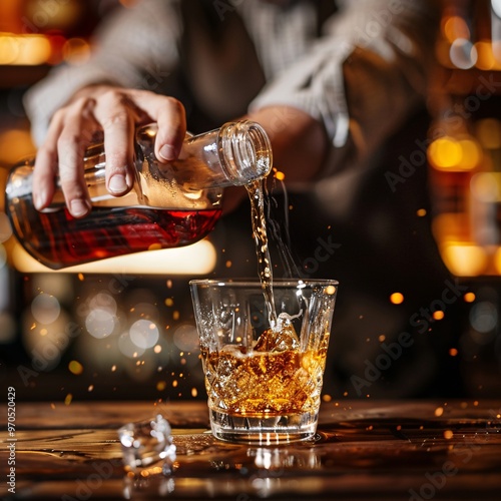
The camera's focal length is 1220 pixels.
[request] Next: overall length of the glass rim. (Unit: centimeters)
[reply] 9.3
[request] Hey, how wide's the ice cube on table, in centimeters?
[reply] 2.8
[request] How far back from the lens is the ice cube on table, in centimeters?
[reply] 68.7
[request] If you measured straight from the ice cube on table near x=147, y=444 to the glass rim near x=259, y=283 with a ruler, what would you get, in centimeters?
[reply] 13.5
